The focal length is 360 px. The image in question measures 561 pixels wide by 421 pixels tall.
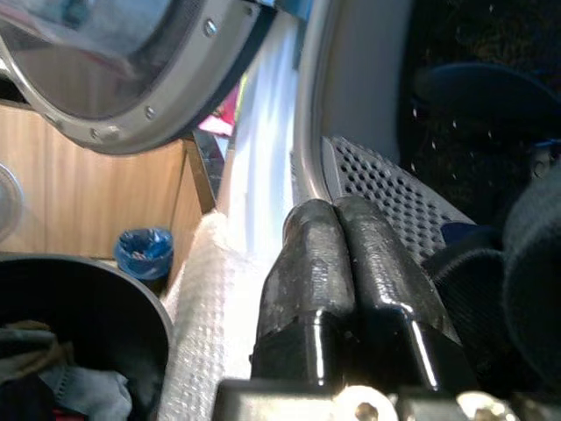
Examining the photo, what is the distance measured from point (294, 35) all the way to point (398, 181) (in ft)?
0.43

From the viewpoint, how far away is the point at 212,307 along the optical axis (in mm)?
262

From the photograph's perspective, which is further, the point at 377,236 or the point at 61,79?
the point at 61,79

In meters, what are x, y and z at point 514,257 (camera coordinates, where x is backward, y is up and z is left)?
(-0.067, -0.010, -0.045)

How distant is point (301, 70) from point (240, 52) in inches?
2.07

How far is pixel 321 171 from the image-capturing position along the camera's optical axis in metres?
0.22

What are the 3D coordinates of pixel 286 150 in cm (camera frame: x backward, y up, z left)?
(-26.1, 4.2, -0.4)

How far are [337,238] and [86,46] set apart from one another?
269 millimetres

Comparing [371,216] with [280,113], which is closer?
[371,216]

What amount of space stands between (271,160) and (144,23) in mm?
138

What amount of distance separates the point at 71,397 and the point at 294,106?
48.4 cm

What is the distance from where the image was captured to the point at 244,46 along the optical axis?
0.829 ft

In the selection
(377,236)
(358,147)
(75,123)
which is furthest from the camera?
(75,123)

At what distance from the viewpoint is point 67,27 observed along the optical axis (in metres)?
0.24

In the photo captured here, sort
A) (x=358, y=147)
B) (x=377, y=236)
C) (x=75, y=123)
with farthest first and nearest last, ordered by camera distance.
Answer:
(x=75, y=123) → (x=358, y=147) → (x=377, y=236)

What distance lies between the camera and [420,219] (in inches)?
7.79

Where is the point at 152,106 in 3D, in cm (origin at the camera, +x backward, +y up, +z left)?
(-29.2, 8.4, 10.7)

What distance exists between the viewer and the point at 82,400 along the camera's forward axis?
0.47 m

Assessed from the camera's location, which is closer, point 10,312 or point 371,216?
point 371,216

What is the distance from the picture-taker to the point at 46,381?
450 mm

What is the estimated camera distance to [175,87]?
274mm

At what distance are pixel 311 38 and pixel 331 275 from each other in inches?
8.16

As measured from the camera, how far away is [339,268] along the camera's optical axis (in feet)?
0.21
